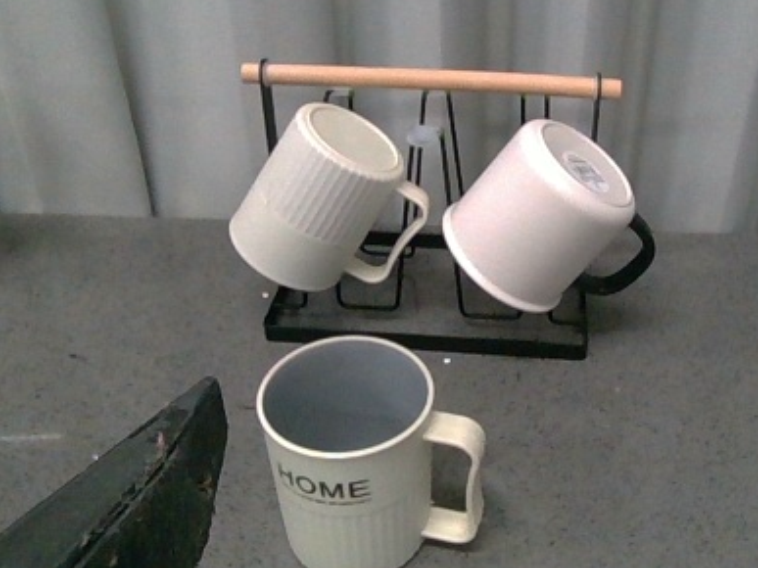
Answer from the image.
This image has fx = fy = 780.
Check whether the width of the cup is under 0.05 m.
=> no
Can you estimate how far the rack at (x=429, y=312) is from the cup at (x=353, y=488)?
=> 0.239 m
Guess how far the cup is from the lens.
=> 0.347 m
